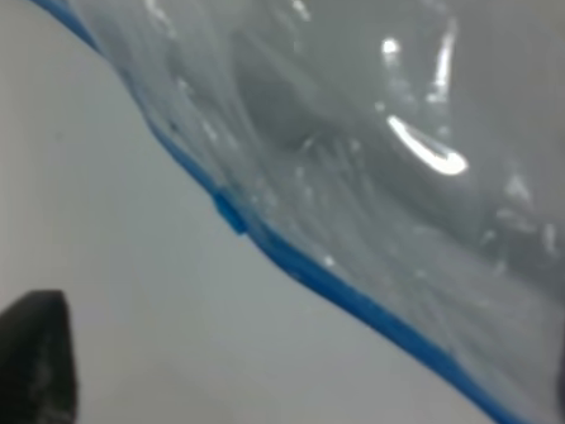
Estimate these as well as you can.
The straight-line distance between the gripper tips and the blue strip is seven centimetres.
